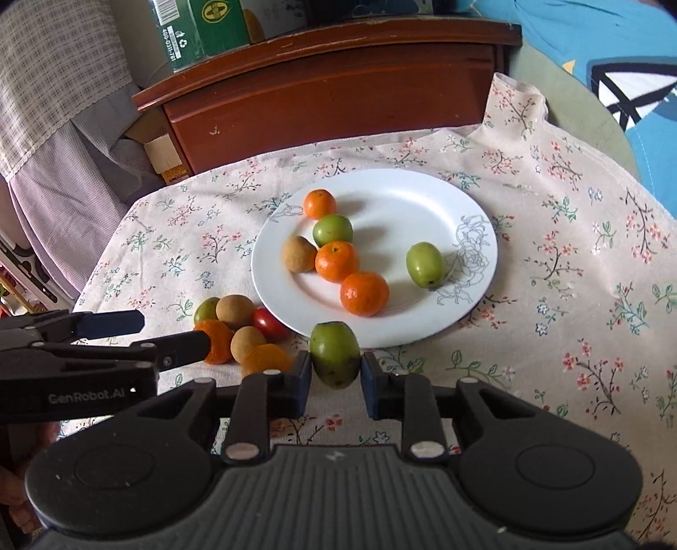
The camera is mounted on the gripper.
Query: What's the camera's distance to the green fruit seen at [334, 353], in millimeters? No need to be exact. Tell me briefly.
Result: About 136 mm.
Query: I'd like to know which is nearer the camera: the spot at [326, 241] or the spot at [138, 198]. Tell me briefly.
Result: The spot at [326, 241] is nearer the lens.
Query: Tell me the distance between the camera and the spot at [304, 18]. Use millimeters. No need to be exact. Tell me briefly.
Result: About 423 mm.
